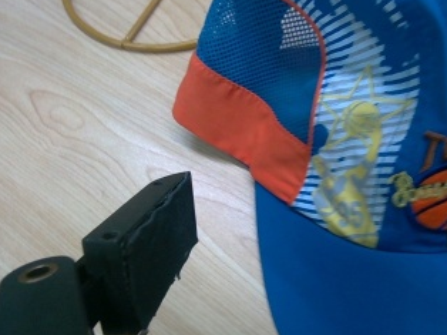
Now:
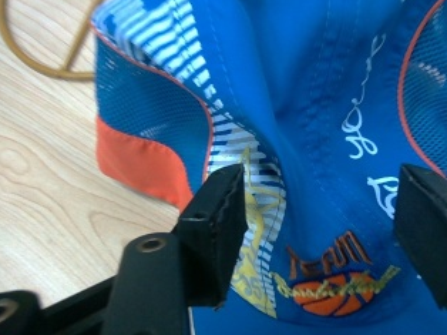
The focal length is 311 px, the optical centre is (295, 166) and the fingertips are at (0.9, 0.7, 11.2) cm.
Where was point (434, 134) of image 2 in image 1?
out of view
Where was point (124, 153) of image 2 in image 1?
[209, 97]
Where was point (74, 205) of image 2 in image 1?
[130, 161]
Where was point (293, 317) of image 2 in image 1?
[398, 239]
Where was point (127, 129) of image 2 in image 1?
[222, 69]
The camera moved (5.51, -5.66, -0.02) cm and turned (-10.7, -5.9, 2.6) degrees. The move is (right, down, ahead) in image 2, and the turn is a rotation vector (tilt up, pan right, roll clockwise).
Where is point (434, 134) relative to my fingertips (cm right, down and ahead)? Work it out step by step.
In image 1: out of view, so can't triangulate
Depth by eye: about 13.4 cm
Right of the camera = (x - centre x) * depth / focal length = (434 - 295) * 13.4 / 311 = 6.0 cm
Down from the camera = (y - centre y) * depth / focal length = (134 - 166) * 13.4 / 311 = -1.4 cm
Offset = (right, down, depth) - fingertips = (6.0, -1.4, 13.4) - (0.9, 0.7, 11.2) = (5.1, -2.1, 2.2) cm
Between the fingers? no
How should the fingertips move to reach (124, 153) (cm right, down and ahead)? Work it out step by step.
In image 1: (209, 97)
Lens distortion: small
Without the rotation = (209, 97) rotated by (10.7, 5.9, -2.6) degrees = (234, 39)
Parallax in y = 39 - 153 = -114 px
Pixels from centre = 39 - 166 = -127 px
Depth = (focal length * move down - pixels from centre * move ahead) / parallax = (311 * (-5.66) - (-127) * (-0.02)) / (-114) = (-1760.26 - 2.54) / (-114) = -1762.8 / (-114) = 15.5 cm
Right of the camera = (x - centre x) * depth / focal length = (124 - 295) * 15.5 / 311 = -8.5 cm
Down from the camera = (y - centre y) * depth / focal length = (153 - 166) * 15.5 / 311 = -0.6 cm
Offset = (right, down, depth) - fingertips = (-8.5, -0.6, 15.5) - (0.9, 0.7, 11.2) = (-9.4, -1.3, 4.3) cm
Between the fingers? no
